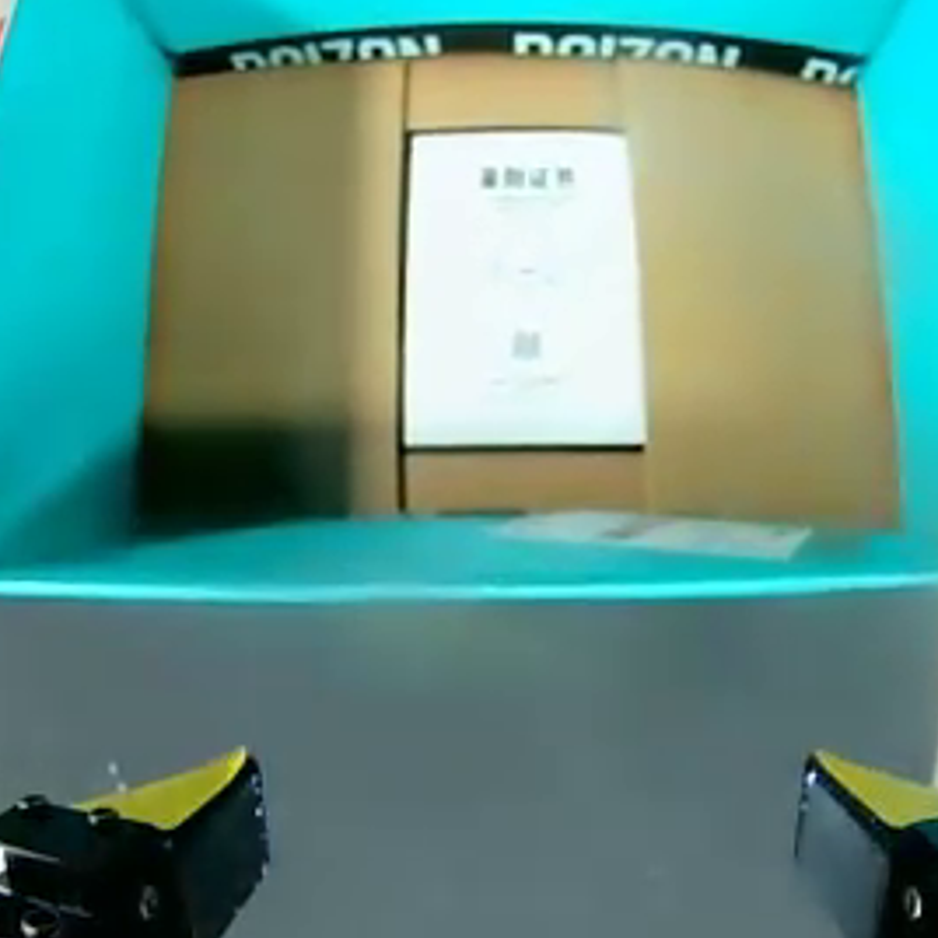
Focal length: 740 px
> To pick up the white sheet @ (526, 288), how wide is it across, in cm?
approximately 11 centimeters
